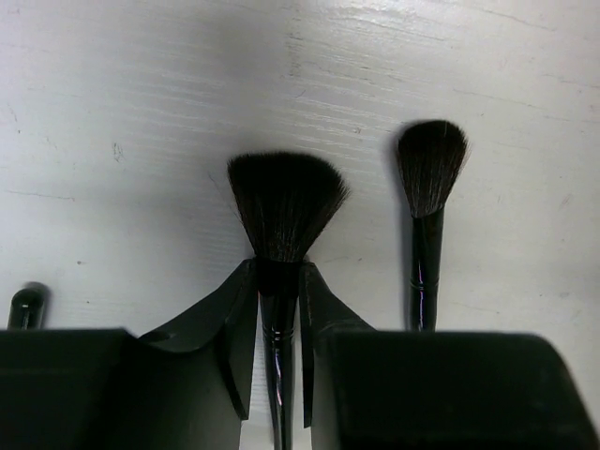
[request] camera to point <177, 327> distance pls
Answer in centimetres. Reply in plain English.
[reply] Point <177, 327> sits 8.1 cm from the camera.
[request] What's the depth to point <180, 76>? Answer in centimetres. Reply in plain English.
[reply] The depth at point <180, 76> is 10.9 cm.
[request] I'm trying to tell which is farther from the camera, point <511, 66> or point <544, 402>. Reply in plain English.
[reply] As for point <511, 66> and point <544, 402>, the farther away is point <511, 66>.
